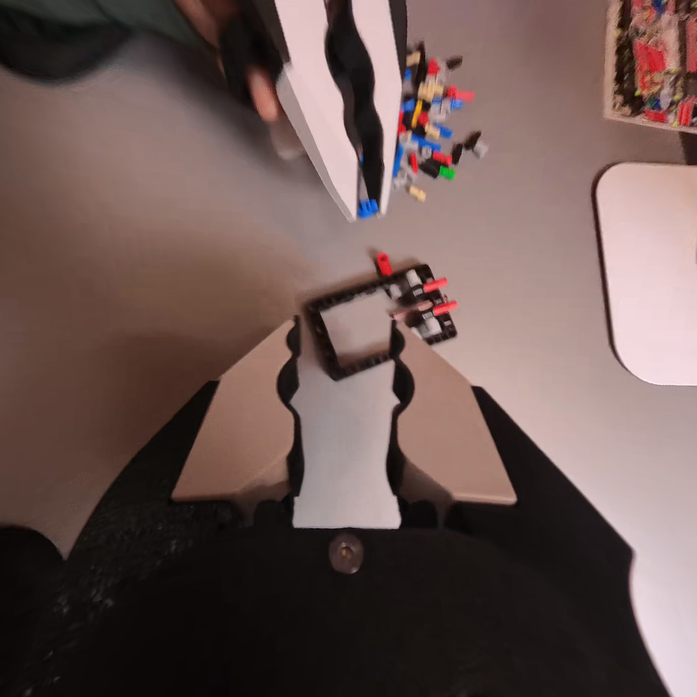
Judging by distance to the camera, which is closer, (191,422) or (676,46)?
(191,422)

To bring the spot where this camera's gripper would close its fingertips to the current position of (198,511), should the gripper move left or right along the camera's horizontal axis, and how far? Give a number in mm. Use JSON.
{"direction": "left", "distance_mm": 30}

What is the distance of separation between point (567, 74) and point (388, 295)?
0.244 m

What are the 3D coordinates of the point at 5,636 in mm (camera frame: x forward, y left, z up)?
(147, 172, -145)

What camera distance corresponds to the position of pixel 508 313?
206 mm

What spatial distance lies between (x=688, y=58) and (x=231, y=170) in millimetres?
392

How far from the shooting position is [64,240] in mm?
198

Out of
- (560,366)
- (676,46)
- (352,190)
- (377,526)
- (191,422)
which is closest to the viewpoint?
(191,422)

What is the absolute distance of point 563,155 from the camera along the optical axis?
22.8cm

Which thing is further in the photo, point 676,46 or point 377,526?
point 676,46

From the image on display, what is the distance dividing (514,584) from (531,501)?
0.020 meters

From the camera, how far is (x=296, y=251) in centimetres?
20.5

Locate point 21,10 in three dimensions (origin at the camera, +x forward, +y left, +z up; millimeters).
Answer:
(193, 216, 224)

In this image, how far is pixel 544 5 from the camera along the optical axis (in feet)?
0.819

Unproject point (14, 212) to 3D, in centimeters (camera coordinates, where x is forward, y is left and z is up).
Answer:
(19.9, 22.7, 9.2)

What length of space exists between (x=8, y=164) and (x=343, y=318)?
0.257 meters

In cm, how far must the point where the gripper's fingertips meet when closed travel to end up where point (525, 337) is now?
13.4

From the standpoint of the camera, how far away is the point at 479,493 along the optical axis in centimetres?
6.3

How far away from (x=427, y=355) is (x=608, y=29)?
36.3cm

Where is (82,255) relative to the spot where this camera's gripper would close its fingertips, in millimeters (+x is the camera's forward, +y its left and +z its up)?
(44, 179, 48)

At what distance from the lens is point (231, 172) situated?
0.695ft

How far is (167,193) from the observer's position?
20.7 centimetres

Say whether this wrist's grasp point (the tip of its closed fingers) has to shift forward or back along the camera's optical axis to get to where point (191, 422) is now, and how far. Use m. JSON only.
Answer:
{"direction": "back", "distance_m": 0.074}

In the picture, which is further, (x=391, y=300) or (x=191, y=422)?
(x=391, y=300)

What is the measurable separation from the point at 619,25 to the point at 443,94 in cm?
17.6

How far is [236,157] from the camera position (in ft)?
0.702

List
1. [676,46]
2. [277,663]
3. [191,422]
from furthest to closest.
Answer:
1. [676,46]
2. [191,422]
3. [277,663]
